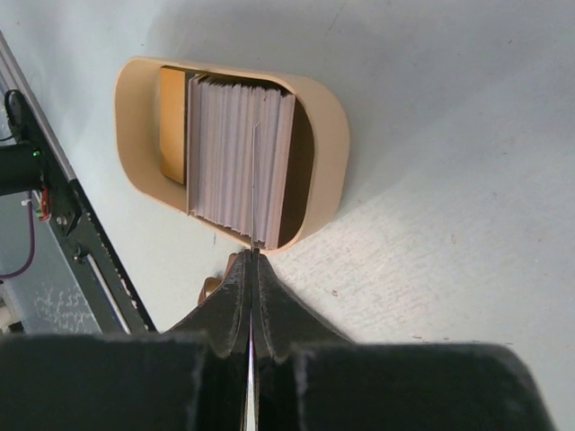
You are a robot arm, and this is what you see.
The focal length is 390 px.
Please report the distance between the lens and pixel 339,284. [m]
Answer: 0.259 meters
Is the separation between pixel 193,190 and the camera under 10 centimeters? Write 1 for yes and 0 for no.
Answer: 0
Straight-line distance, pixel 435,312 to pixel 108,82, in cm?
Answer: 34.8 centimeters
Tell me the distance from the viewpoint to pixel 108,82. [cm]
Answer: 36.6 centimeters
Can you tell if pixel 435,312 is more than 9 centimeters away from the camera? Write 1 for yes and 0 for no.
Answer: 1
